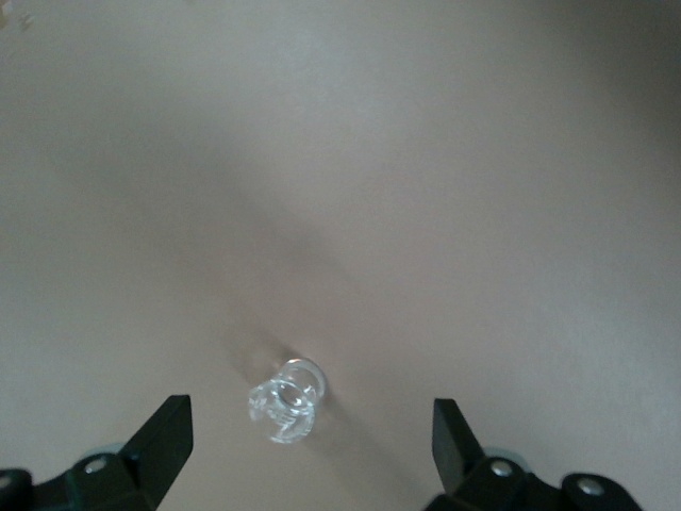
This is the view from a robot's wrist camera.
Of pixel (661, 51) and pixel (213, 412), nearest the camera position is pixel (661, 51).
Pixel (385, 225) sits 337 mm from the camera.
Comparing pixel (4, 330) with pixel (430, 429), the nearer to the camera is pixel (430, 429).
The distance of pixel (161, 55) from pixel (4, 330) is about 308 mm.
The camera sees pixel (521, 413) at a depth of 330 mm.
The depth of pixel (161, 55) is 359 mm.
